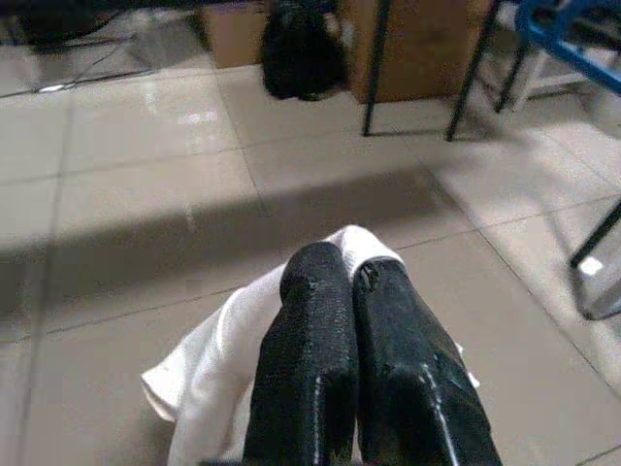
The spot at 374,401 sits 60 mm from the camera.
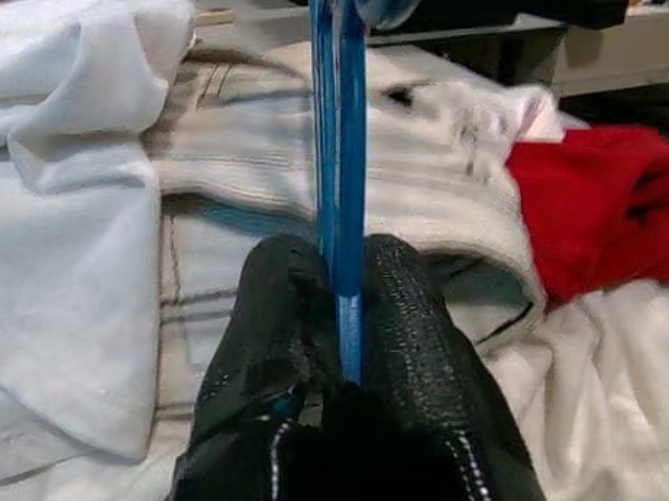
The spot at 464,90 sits 292 mm from the camera.
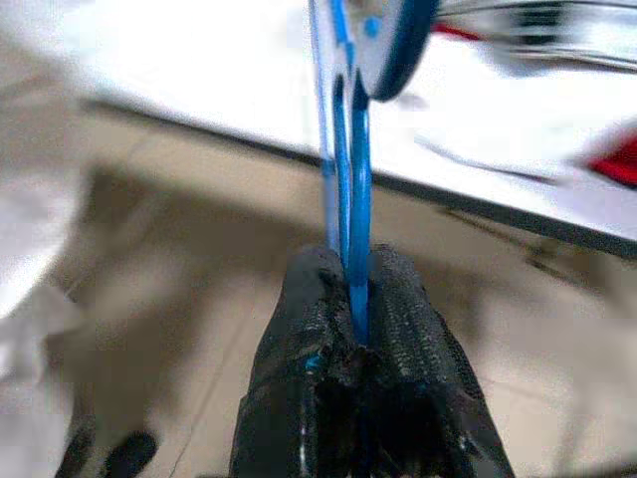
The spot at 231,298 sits 966 mm from the camera.
